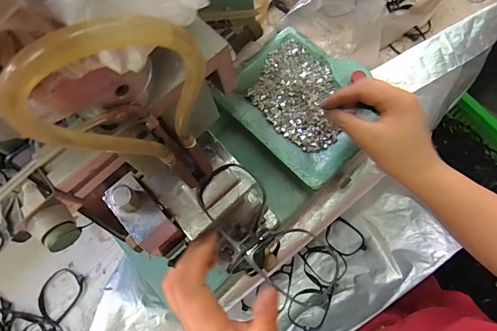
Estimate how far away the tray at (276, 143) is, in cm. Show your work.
Edge pixels: (254, 58), (356, 153)
Real size ≈ 17.7 cm
Apparent size = √((356 − 254)² + (153 − 58)²) = 139 px
Focal length ≈ 340 px
Distance from the camera = focal length × real size / apparent size = 340 × 17.7 / 139 = 43.3 cm
